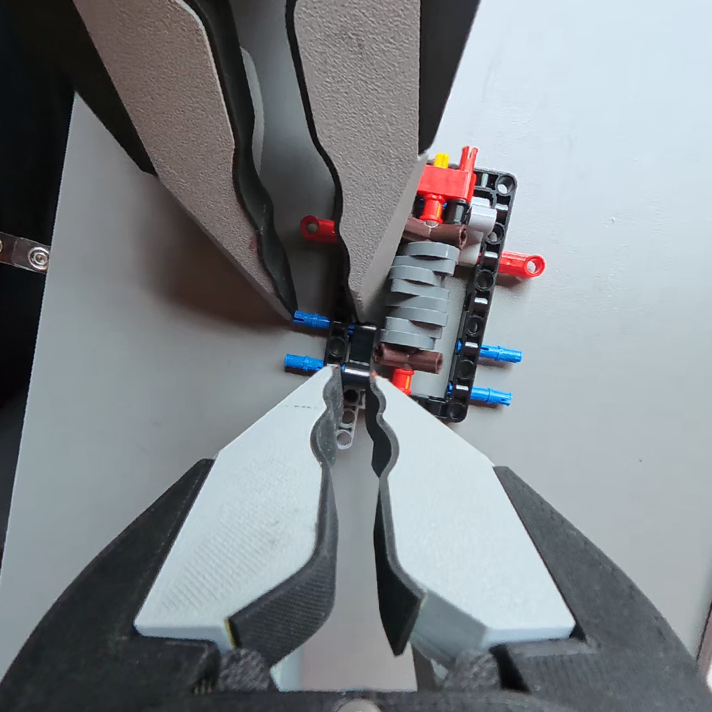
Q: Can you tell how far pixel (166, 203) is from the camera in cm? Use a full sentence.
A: The distance from the camera to pixel (166, 203) comes out to 17.9 centimeters.
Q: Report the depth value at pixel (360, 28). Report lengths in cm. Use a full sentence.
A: As far as I can tell, pixel (360, 28) is 10.0 centimeters from the camera.
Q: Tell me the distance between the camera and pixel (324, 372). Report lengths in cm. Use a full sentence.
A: The distance from the camera to pixel (324, 372) comes out to 13.1 centimeters.
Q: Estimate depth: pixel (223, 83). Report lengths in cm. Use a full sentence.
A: The distance between the lens and pixel (223, 83) is 10.9 centimeters.
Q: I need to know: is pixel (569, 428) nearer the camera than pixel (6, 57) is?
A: yes
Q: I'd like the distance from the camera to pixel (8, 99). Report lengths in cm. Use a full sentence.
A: From the lens, pixel (8, 99) is about 22.8 centimeters away.
